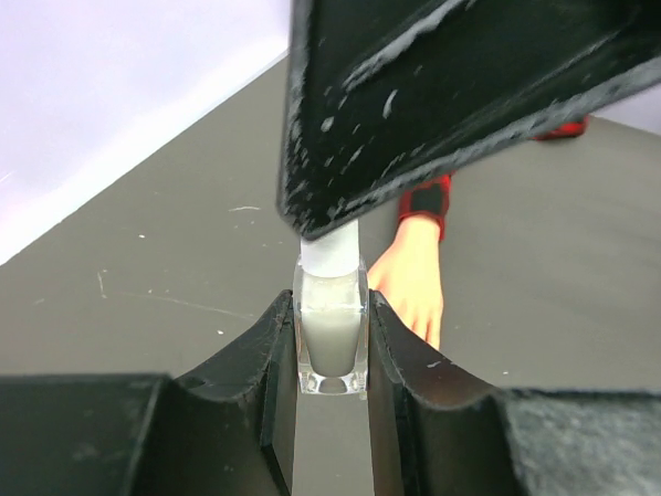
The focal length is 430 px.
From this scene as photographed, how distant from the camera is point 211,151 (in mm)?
651

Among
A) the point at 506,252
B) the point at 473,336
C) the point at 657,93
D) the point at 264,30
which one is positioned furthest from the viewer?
the point at 264,30

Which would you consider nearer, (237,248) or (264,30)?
(237,248)

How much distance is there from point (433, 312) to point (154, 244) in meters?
0.353

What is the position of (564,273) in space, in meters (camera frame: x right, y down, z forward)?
(0.264, 0.029, 0.484)

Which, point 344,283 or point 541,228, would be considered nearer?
point 344,283

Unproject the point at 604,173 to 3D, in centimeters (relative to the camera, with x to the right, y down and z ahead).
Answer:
(36.8, -10.0, 57.5)

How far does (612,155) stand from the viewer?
1.953 ft

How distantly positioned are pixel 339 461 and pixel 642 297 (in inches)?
14.30

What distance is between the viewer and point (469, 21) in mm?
65

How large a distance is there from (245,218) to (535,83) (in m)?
0.517

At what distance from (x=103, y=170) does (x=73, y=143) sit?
2.18 inches

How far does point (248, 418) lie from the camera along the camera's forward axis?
6.1 cm

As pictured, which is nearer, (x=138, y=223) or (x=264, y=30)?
(x=138, y=223)

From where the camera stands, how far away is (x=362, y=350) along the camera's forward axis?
12.0cm

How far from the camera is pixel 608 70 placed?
61mm

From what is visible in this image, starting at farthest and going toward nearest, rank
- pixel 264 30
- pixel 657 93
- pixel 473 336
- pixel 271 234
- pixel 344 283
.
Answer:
pixel 264 30, pixel 657 93, pixel 271 234, pixel 473 336, pixel 344 283

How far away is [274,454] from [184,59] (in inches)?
28.01

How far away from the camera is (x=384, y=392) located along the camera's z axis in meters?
0.083

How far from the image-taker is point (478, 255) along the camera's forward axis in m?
0.506

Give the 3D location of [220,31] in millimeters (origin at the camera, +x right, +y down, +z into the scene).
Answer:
(-182, -357, 705)

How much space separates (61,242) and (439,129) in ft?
1.994

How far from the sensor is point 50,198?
1.920 feet
